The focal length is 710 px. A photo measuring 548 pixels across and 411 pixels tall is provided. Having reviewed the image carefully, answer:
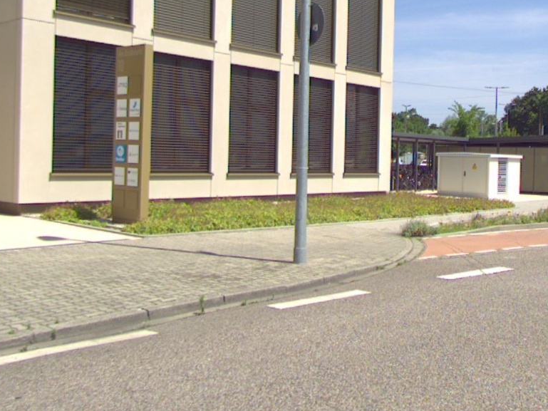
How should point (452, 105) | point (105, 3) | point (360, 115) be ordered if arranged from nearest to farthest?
point (105, 3) → point (360, 115) → point (452, 105)

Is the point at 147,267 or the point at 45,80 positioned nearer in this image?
the point at 147,267

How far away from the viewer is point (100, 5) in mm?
16696

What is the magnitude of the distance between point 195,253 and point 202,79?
9.77 metres

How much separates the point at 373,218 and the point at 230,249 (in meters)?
7.36

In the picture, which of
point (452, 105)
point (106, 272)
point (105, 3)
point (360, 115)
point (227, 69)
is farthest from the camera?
point (452, 105)

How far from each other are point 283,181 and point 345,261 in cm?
1131

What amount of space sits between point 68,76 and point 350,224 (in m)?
7.28

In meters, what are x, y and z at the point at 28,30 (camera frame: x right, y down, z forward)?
(-5.30, -3.63, 15.27)

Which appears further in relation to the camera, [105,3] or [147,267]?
[105,3]

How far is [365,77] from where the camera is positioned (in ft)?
80.0

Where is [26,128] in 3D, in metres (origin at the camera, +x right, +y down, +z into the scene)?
(-5.34, -1.61, 15.40)

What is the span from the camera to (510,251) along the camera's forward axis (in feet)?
39.3

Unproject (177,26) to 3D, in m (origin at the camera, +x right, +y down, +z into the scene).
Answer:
(-2.52, -4.51, 18.40)

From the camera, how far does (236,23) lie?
65.4 ft

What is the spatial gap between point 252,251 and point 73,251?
2.65 meters

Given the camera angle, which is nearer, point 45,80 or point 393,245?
point 393,245

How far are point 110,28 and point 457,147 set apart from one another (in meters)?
23.8

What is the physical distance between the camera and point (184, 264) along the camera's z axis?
378 inches

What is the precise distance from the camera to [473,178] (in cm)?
2905

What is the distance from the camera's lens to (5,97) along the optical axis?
1570cm

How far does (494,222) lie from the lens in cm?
1662

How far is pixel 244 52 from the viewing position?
19992 mm
